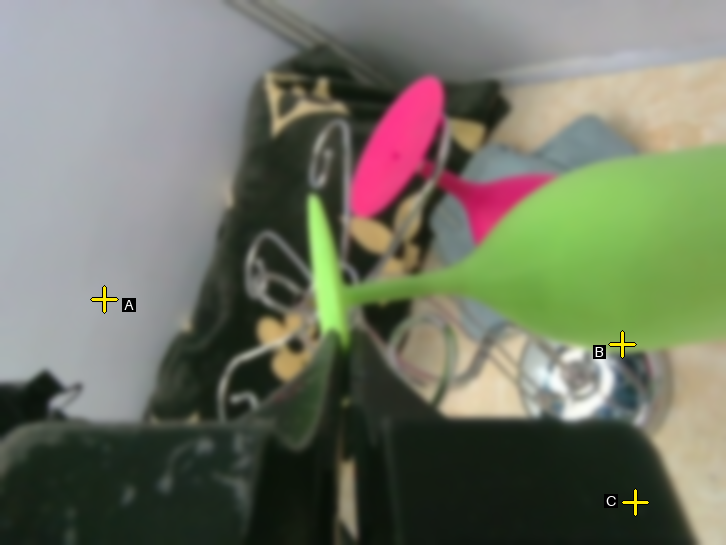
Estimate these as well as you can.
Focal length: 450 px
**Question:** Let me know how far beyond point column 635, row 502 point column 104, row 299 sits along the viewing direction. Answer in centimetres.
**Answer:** About 65.4 cm.

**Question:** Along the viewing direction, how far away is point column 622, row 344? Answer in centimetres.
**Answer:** The depth is 15.0 cm.

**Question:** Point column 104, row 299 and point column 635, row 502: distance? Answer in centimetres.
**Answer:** About 77.7 cm apart.

